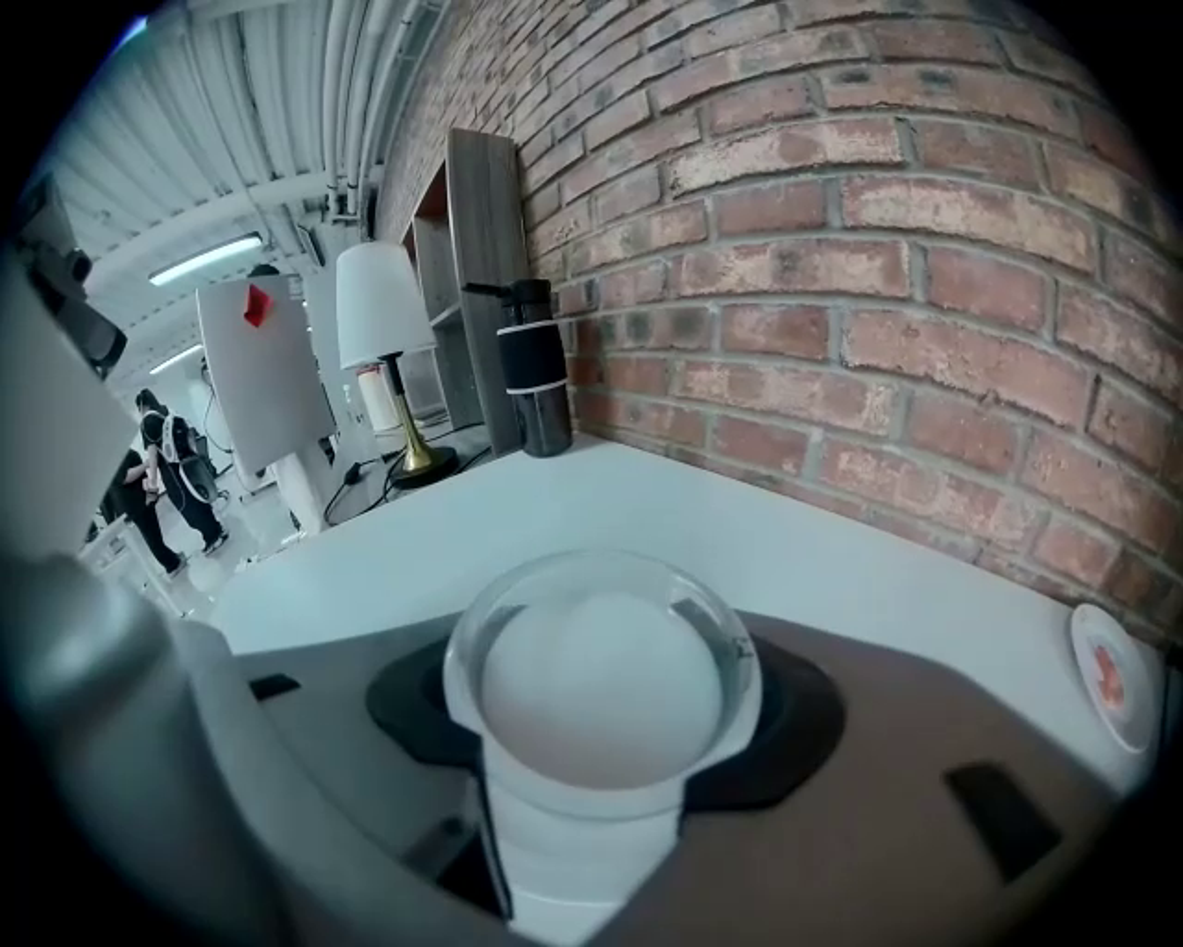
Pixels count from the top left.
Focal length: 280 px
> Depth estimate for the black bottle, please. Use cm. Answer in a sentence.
The black bottle appears at a camera distance of 34.8 centimetres.
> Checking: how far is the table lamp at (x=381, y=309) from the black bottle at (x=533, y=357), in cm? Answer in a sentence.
Measured point to point, the table lamp at (x=381, y=309) and the black bottle at (x=533, y=357) are 23.3 centimetres apart.
